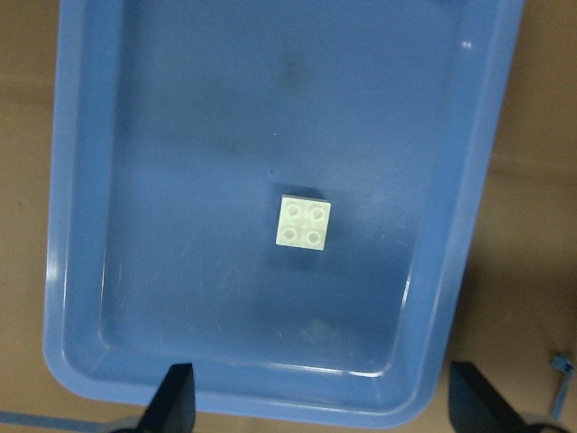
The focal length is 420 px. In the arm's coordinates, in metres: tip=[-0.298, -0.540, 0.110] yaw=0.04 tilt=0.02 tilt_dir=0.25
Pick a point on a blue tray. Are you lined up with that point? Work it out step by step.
Blue tray: at (203, 110)
Going straight down, the gripper lands at: (305, 276)
Gap right in the image ~ -0.066 m
Gap up in the image ~ 0.118 m
Image right, in the arm's axes = (cos(yaw), sin(yaw)) = (cos(0.04), sin(0.04)) = (0.999, 0.040)
Image up, in the arm's axes = (-sin(yaw), cos(yaw)) = (-0.040, 0.999)
Move = gap right * image right + gap up * image up = -0.066 * (0.999, 0.040) + 0.118 * (-0.040, 0.999) = (-0.071, 0.115) m
Goal = tip + move = (-0.298, -0.540) + (-0.071, 0.115) = (-0.369, -0.425) m
Length of the move = sqrt((-0.071)**2 + 0.115**2) = 0.135 m
Lined up (within 0.02 m)? 0.135 >= 0.02, so no
